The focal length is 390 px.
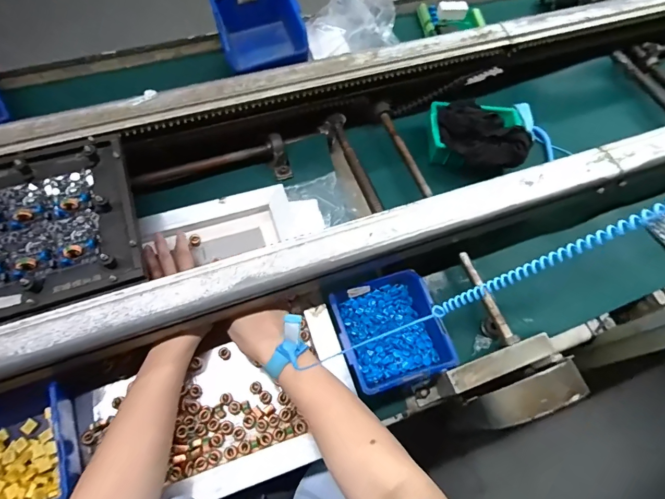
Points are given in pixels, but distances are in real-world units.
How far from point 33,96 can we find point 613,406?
64.75 inches

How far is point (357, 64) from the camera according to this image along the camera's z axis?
23.42 inches

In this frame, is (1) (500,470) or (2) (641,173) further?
(1) (500,470)

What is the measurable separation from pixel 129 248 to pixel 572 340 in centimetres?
58.3

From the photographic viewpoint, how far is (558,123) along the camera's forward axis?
0.743 metres

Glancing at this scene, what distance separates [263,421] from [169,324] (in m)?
0.162

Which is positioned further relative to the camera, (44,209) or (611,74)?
(611,74)

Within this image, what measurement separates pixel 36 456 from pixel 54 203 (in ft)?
0.921

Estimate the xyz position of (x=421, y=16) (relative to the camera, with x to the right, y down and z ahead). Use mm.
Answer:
(163, -430, 728)

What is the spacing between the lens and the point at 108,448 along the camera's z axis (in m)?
0.351

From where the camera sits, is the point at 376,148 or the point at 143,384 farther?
the point at 376,148

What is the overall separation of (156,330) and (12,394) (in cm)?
16.9

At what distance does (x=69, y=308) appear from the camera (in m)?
0.397

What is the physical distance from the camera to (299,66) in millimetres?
580

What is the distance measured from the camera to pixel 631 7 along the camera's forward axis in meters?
0.707

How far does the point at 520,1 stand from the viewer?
0.785 m

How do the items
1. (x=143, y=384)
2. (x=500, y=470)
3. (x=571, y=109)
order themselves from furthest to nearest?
(x=500, y=470) > (x=571, y=109) > (x=143, y=384)

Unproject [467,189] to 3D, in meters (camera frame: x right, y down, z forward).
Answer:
(0.171, -0.076, 0.503)

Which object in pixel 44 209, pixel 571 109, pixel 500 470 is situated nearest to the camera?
pixel 44 209

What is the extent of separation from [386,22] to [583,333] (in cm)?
57.0

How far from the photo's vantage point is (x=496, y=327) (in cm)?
52.1

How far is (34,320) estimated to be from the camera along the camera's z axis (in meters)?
0.387

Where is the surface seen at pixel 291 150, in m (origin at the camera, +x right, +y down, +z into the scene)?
(-0.066, -0.157, 0.616)
